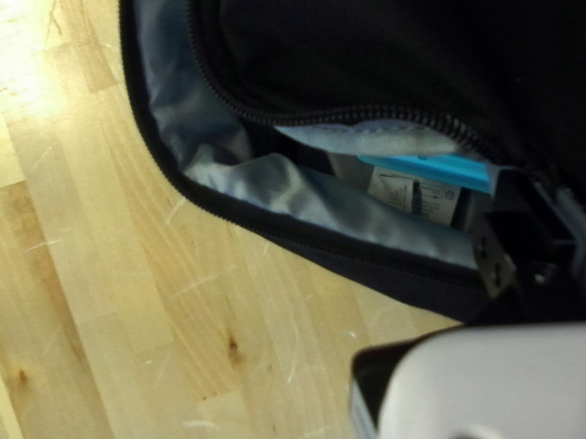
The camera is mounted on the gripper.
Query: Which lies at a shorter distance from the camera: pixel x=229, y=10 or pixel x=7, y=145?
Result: pixel x=229, y=10
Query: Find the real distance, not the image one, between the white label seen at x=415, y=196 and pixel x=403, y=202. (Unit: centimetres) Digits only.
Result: 0.8
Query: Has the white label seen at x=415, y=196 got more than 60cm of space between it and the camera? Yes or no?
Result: no
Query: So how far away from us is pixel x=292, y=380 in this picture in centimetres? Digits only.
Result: 33.2
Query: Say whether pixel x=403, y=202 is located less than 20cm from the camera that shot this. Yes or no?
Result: no
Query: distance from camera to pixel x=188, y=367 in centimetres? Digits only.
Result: 33.8
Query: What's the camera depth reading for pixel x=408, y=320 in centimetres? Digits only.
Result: 32.1
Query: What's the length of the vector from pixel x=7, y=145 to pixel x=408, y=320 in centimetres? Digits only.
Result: 26.3
